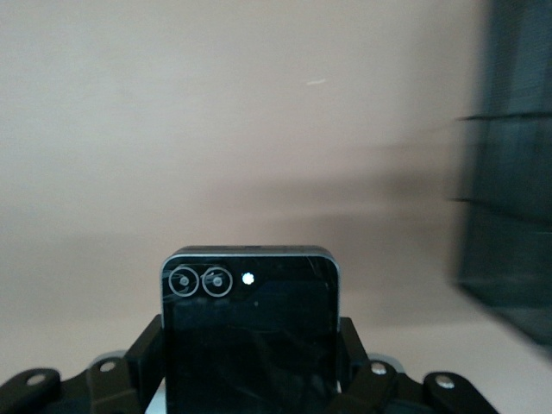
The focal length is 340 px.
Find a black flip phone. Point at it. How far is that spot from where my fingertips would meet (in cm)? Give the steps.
Where the fingertips would meet: pixel (256, 329), depth ≈ 16.4 cm
Black flip phone: pixel (252, 310), depth ≈ 13.9 cm
Forward = object depth - fingertip depth = 13.9 - 16.4 = -2.5 cm
Right of the fingertips ≈ 0.0 cm
Down from the fingertips ≈ -1.7 cm
Total distance = √(forward² + right² + down²) = √((-2.5)² + 0.0² + (-1.7)²) = 3.0 cm
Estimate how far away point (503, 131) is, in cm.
30.1
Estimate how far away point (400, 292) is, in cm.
39.0
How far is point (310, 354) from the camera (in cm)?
13.9
